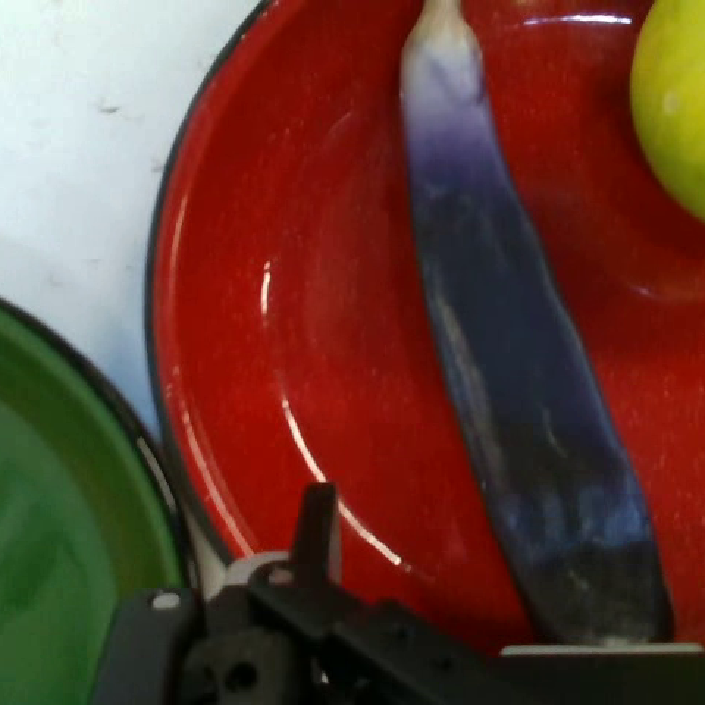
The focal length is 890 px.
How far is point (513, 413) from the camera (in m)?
0.224
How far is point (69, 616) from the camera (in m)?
0.257
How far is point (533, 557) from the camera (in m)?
0.219
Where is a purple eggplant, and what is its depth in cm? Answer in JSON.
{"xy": [529, 425], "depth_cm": 22.3}
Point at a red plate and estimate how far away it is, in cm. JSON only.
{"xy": [282, 413], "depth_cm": 26.1}
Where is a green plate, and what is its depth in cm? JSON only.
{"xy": [0, 483], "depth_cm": 26.3}
